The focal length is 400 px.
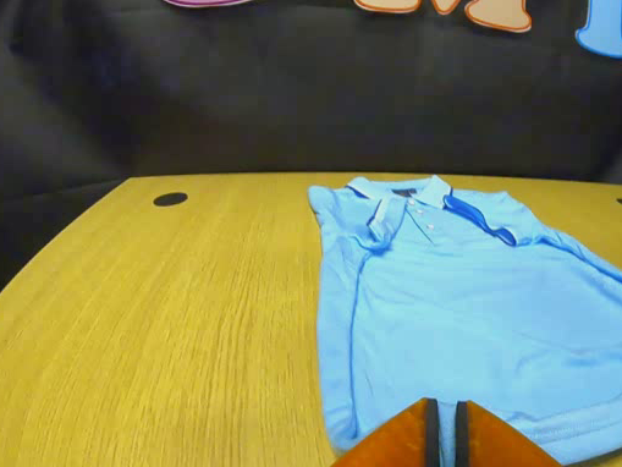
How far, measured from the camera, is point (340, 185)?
623 millimetres

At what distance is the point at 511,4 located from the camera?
526 mm

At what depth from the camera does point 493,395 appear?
20.6cm

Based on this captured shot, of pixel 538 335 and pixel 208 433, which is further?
pixel 538 335

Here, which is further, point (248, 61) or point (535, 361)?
point (248, 61)

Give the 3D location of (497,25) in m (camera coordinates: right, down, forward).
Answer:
(0.291, -0.433, 0.549)

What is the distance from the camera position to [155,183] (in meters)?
0.659

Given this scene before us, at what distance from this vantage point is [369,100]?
63.3 centimetres

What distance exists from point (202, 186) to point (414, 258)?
0.402m

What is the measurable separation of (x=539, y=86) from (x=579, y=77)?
0.102 meters

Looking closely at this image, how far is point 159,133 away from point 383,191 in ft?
1.391

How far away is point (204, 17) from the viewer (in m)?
0.554

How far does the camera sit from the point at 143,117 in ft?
2.097

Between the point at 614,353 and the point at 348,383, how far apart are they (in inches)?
7.83

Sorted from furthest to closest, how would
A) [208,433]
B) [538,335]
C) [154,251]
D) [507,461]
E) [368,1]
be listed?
[368,1] → [154,251] → [538,335] → [208,433] → [507,461]

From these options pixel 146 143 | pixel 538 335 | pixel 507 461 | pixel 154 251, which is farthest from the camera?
pixel 146 143

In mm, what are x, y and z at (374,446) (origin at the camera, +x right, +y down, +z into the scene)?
(14, 75, 106)

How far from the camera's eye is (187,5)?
1.765 ft

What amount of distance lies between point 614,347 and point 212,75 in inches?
27.27

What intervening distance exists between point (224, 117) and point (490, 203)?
46.8 centimetres

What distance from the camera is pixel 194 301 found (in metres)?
0.339

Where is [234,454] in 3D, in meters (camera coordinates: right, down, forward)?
(-0.055, 0.135, 0.187)

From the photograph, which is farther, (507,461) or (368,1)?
(368,1)
